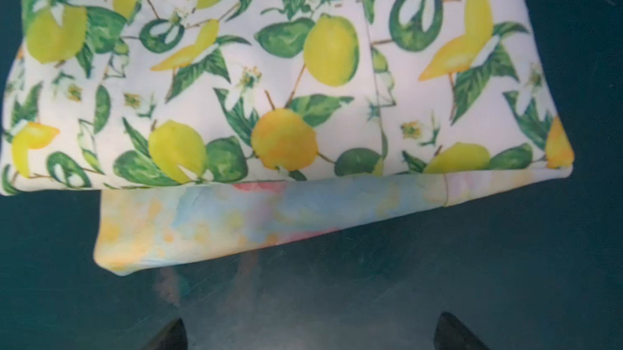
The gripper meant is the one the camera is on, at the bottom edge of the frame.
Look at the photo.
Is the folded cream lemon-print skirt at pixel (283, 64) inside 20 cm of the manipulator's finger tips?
yes
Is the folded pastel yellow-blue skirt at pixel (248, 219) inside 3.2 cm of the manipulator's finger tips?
no
